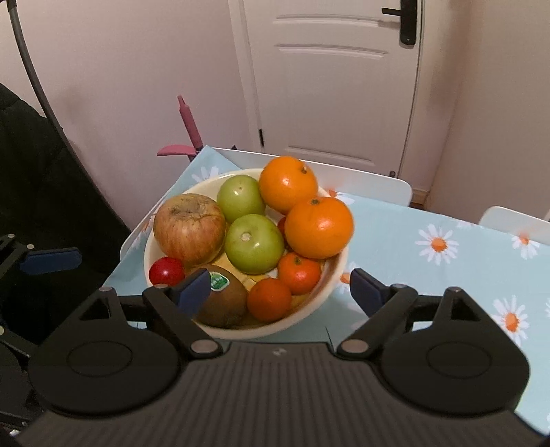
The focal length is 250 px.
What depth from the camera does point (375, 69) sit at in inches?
35.15

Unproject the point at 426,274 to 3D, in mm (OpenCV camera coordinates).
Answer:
(150, 64, 223)

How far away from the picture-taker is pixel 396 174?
121.8cm

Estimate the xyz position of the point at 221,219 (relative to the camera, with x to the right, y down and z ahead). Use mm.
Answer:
(-52, 8, 232)

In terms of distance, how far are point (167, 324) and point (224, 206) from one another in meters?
0.193

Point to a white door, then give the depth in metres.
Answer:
(330,79), 1.006 metres

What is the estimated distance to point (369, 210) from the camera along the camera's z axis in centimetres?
28.7

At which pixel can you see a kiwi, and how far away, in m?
[225, 303], 0.184 m

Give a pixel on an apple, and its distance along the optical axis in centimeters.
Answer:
[189, 229], 20.7 centimeters

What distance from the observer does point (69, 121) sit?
45.9 cm

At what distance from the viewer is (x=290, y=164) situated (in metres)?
0.241

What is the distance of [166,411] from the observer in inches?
1.33

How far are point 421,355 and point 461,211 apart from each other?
34.28 inches

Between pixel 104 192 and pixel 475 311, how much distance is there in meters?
0.816

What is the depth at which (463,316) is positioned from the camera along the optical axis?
0.224ft

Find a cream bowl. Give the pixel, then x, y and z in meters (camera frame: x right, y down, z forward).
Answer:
(330,285), at (0.041, 0.059, 0.193)

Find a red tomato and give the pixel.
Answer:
[167, 272]

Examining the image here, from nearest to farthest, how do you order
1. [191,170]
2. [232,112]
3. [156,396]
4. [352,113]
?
1. [156,396]
2. [191,170]
3. [352,113]
4. [232,112]

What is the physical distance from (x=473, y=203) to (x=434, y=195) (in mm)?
504

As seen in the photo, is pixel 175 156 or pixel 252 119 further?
pixel 252 119

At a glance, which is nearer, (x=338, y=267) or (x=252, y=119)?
(x=338, y=267)

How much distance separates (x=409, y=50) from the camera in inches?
30.14
